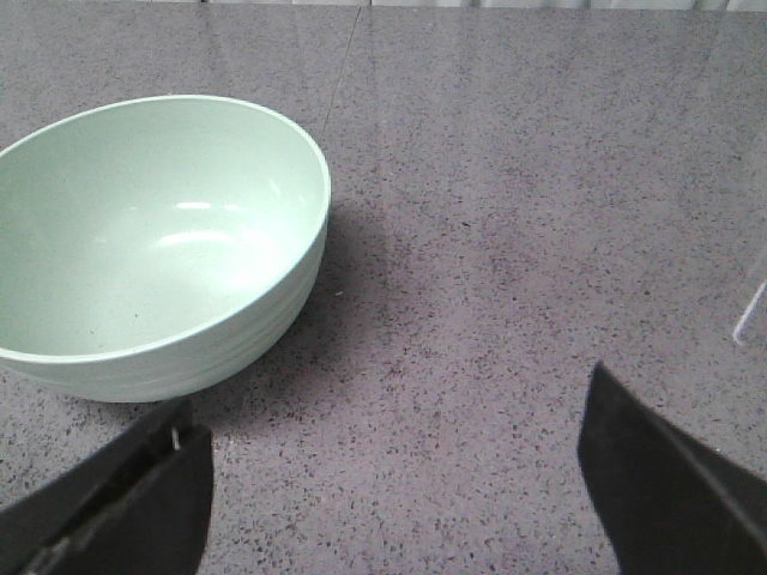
Query: Work out how far the gripper fingertips are from the bowl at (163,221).
a. 9.1 centimetres
b. 17.0 centimetres
c. 32.0 centimetres
Result: c
